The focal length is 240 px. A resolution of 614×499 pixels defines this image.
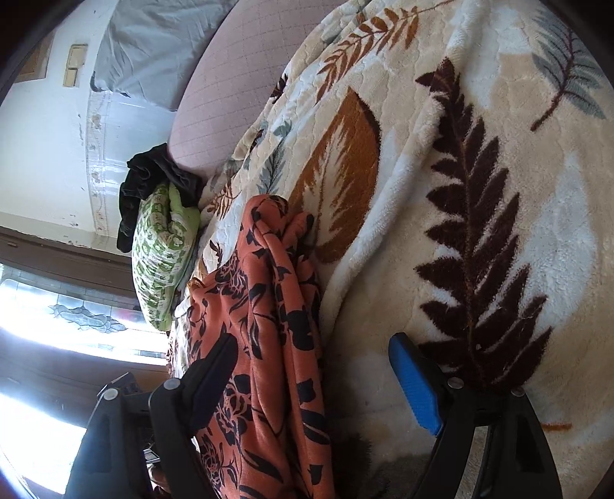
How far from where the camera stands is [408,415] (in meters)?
0.09

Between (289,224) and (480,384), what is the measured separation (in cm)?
16.4

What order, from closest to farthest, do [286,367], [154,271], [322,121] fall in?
[286,367] < [322,121] < [154,271]

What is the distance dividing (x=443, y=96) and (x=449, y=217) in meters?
0.07

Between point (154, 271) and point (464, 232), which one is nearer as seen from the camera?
point (464, 232)

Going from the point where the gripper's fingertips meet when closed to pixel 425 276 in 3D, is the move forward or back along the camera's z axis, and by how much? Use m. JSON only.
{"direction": "back", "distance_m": 0.022}

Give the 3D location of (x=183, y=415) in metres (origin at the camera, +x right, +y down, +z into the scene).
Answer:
(-0.044, 0.050, 0.061)

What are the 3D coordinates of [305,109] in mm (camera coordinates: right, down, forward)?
(-8, -195, 238)

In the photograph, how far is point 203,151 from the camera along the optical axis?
0.41 meters

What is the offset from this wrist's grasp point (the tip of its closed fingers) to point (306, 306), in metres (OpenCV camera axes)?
(-0.004, -0.015, 0.010)

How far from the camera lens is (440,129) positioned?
0.10 metres

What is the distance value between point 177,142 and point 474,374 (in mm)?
607

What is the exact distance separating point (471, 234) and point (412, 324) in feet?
0.17

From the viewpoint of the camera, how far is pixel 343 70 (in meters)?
0.19

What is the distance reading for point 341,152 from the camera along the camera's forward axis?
17.6cm

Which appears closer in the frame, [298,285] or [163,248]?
[298,285]

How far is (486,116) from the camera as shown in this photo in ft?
0.26

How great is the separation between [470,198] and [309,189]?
0.14 meters

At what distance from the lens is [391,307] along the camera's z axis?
121 millimetres

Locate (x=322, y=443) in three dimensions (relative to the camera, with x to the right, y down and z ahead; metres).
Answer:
(0.006, 0.087, 0.096)

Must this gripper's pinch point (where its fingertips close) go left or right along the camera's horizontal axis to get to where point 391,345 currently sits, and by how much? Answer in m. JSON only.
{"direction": "right", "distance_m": 0.037}

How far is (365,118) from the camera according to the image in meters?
0.16

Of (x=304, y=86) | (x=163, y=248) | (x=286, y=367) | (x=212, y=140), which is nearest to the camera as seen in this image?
(x=286, y=367)

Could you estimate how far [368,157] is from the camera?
0.496ft

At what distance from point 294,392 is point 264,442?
35mm

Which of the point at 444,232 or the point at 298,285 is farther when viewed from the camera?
the point at 298,285

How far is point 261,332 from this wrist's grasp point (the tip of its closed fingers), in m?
0.03
